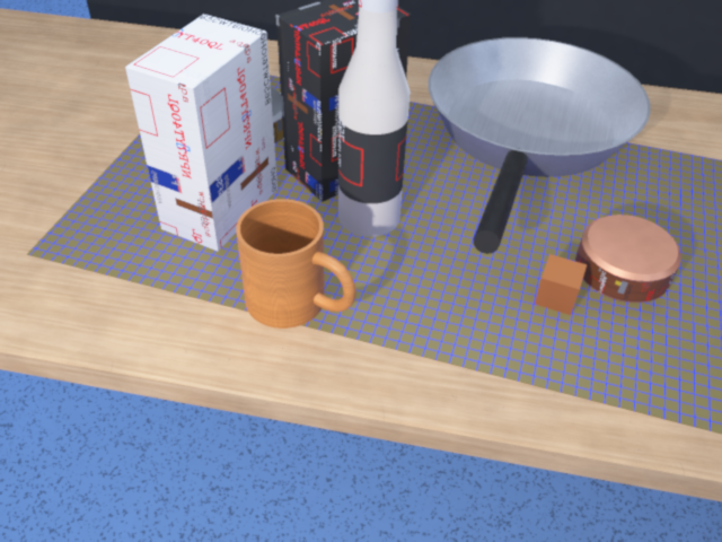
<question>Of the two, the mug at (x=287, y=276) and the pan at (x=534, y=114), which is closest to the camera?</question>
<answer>the mug</answer>
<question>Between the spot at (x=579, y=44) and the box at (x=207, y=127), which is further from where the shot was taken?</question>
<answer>the spot at (x=579, y=44)</answer>
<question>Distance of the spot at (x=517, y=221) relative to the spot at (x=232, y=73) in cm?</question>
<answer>30.4 centimetres</answer>
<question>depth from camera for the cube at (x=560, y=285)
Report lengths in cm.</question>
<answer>61.4 centimetres</answer>
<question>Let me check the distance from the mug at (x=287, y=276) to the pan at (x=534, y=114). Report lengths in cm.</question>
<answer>41.8 centimetres</answer>
